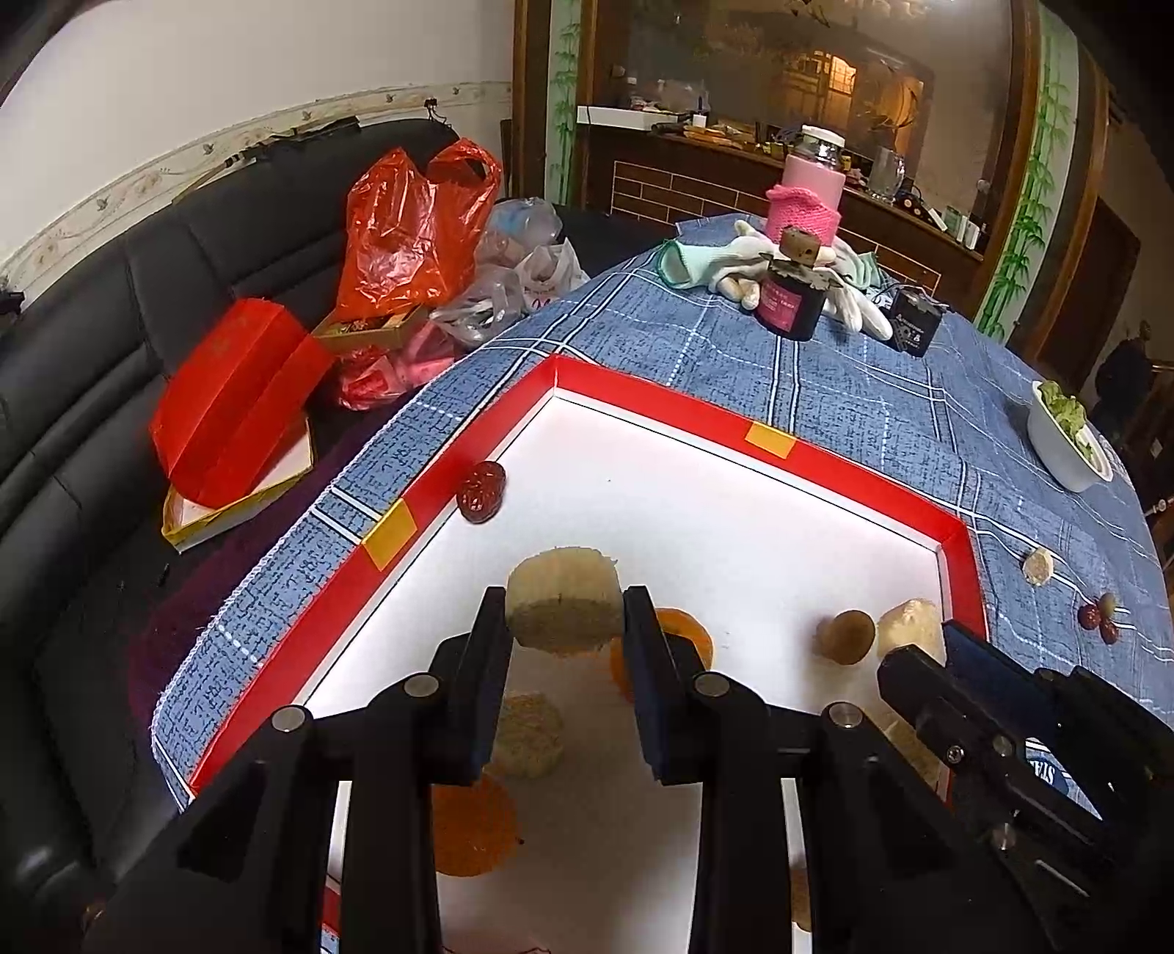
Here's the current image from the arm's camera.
Operator: Does the pale round chunk stretch wider than 1.4 centimeters? Reply YES or NO.
Robot: YES
Operator: Find which of the pale round chunk and the red-rimmed white tray lies farther from the camera. Reply in plain English.
Robot: That's the red-rimmed white tray.
